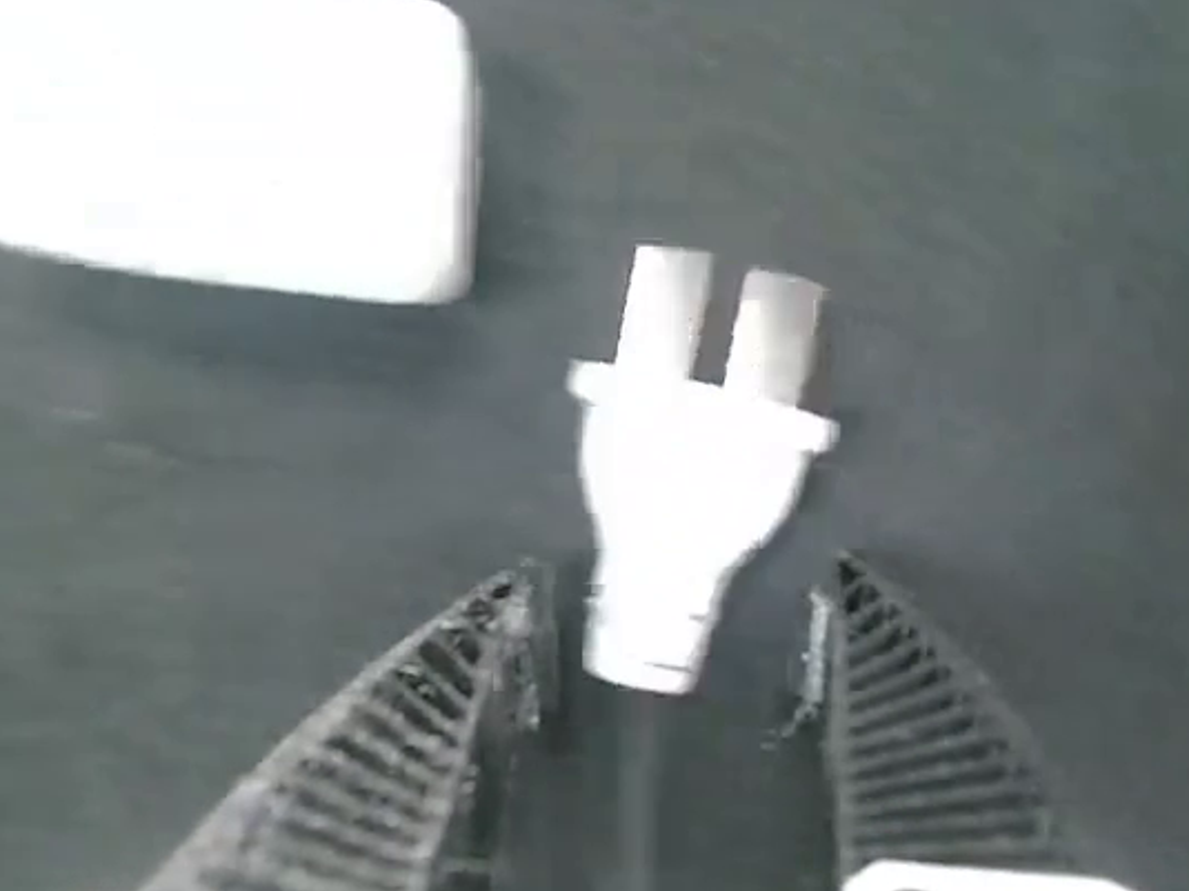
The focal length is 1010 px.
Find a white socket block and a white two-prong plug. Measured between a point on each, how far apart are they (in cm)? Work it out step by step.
White socket block: at (212, 132), depth ≈ 10.6 cm
White two-prong plug: at (687, 481), depth ≈ 12.7 cm
Gap across the image ≈ 6.3 cm
Depth gap = 12.7 - 10.6 = 2.1 cm
Straight-line distance = sqrt(gap across the image^2 + depth gap^2) = sqrt(6.3^2 + 2.1^2) = 6.6 cm
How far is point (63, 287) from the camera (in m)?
0.125
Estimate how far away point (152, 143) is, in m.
0.105
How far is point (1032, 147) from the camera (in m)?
0.132
